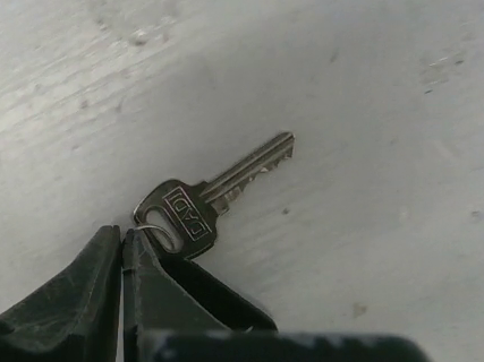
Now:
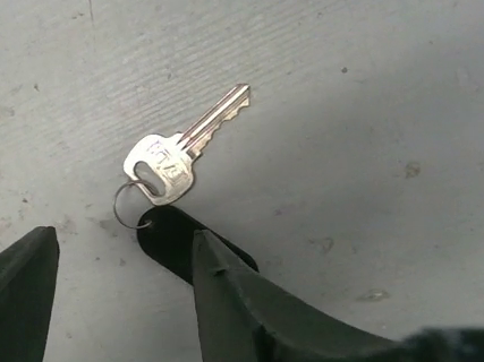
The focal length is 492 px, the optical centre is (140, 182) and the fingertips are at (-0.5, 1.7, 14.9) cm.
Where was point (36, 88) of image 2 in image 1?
out of view
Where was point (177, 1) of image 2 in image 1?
[97, 141]
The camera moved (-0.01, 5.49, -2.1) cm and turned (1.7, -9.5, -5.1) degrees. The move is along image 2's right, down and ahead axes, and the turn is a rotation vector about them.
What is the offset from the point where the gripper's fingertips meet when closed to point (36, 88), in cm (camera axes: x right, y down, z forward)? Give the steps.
Match in image 1: out of view, so can't triangulate
Depth ~ 18.7 cm
Right of the camera = (x - centre x) * depth / focal length = (36 - 140) * 18.7 / 492 = -4.0 cm
Down from the camera = (y - centre y) * depth / focal length = (88 - 182) * 18.7 / 492 = -3.6 cm
From the fingertips = (right, down, depth) - fingertips = (-4.0, -3.6, 18.7) - (-0.5, 1.7, 14.9) = (-3.5, -5.3, 3.8) cm
Between the fingers? no
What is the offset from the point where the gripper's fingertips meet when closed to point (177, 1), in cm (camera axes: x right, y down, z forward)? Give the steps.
Match in image 1: (97, 141)
Lens distortion: small
Without the rotation = (97, 141) rotated by (-1.7, 9.5, 5.1) degrees = (182, 156)
Shift in y = 156 - 1 = 155 px
Pixels from centre = 156 - 182 = -26 px
Depth = (focal length * move down - pixels from centre * move ahead) / shift = (492 * 5.49 - (-26) * (-2.1)) / 155 = (2701.08 - 54.6) / 155 = 2646.48 / 155 = 17.1 cm
Right of the camera = (x - centre x) * depth / focal length = (177 - 140) * 17.1 / 492 = 1.3 cm
Down from the camera = (y - centre y) * depth / focal length = (1 - 182) * 17.1 / 492 = -6.3 cm
From the fingertips = (right, down, depth) - fingertips = (1.3, -6.3, 17.1) - (-0.5, 1.7, 14.9) = (1.8, -8.0, 2.2) cm
Between the fingers? no
